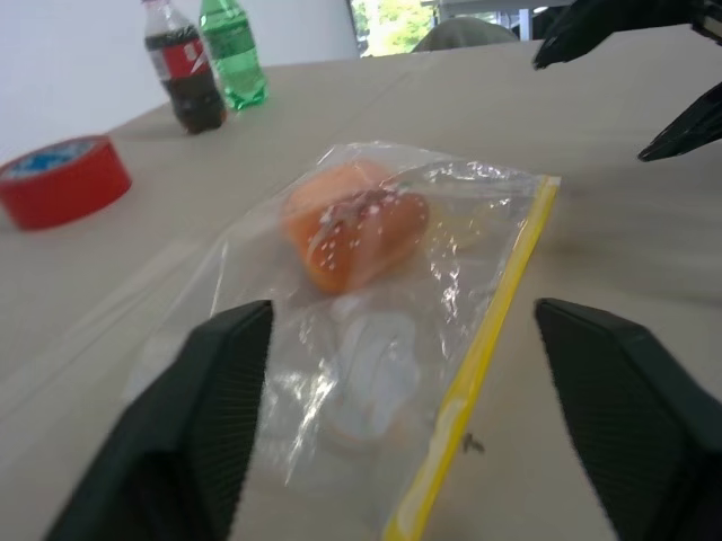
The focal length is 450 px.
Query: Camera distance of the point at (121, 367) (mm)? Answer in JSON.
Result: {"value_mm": 226}
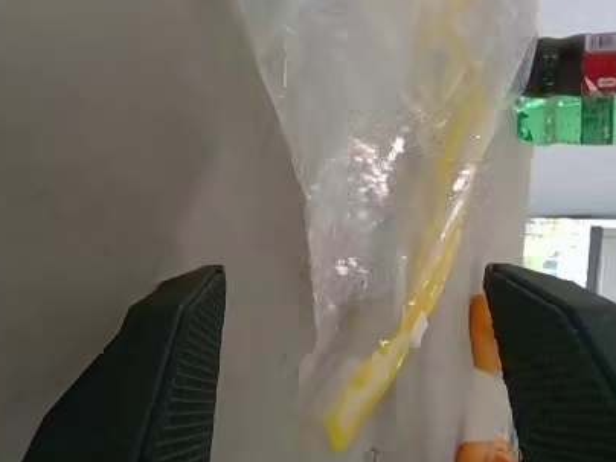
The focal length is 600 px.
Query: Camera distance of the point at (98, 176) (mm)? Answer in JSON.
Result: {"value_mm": 88}
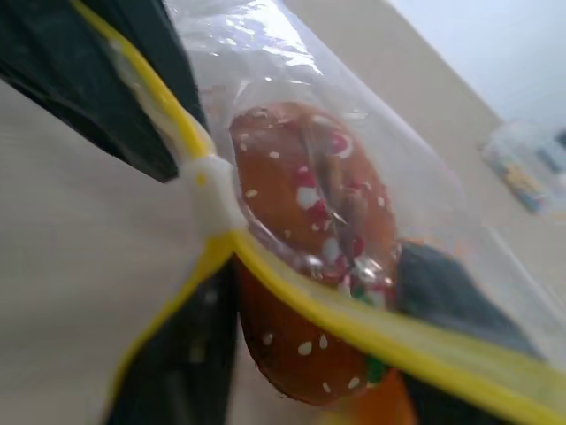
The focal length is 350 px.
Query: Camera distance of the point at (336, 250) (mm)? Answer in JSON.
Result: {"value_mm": 66}
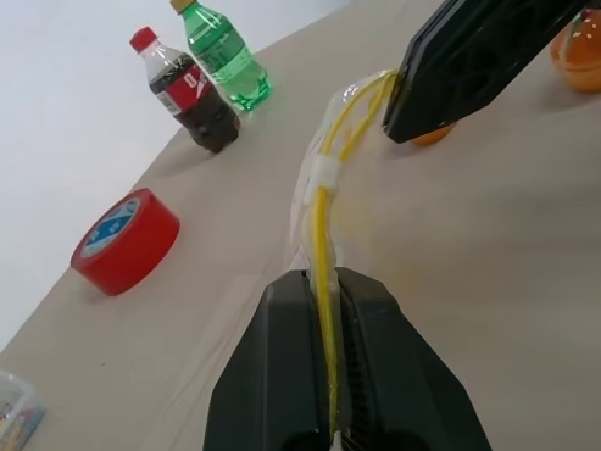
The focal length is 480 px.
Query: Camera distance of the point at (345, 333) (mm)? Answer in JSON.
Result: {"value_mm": 79}
